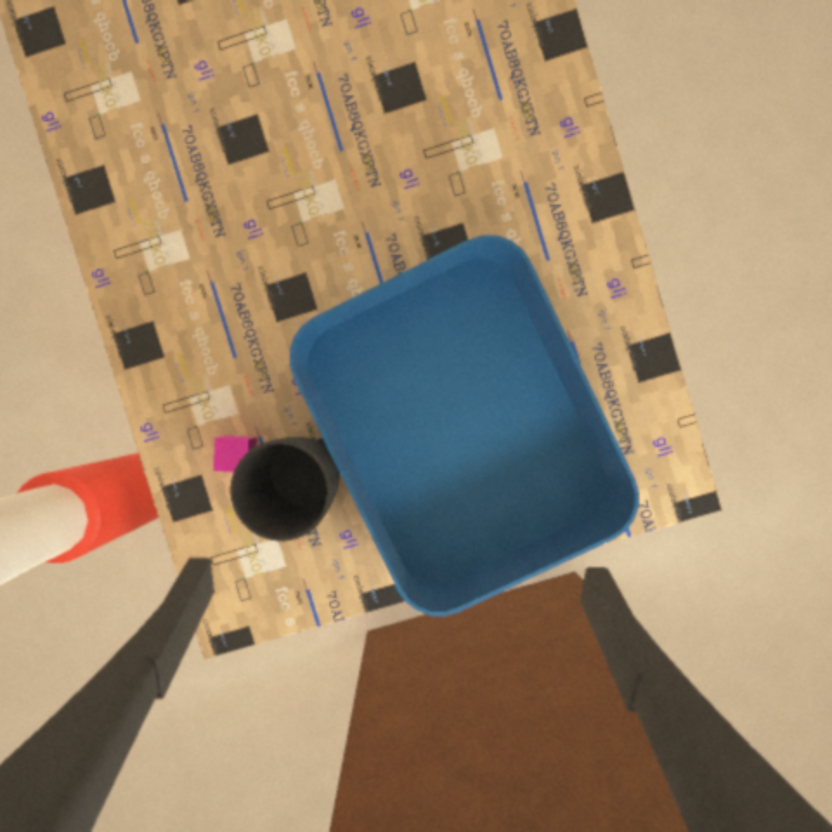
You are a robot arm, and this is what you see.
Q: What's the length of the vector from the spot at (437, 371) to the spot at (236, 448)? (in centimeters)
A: Around 20.3 cm.
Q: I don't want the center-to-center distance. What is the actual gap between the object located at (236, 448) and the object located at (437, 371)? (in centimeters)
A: Around 7.1 cm.
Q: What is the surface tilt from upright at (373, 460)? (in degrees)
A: Around 90 degrees.
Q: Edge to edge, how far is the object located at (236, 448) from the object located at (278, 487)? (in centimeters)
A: Around 0.9 cm.
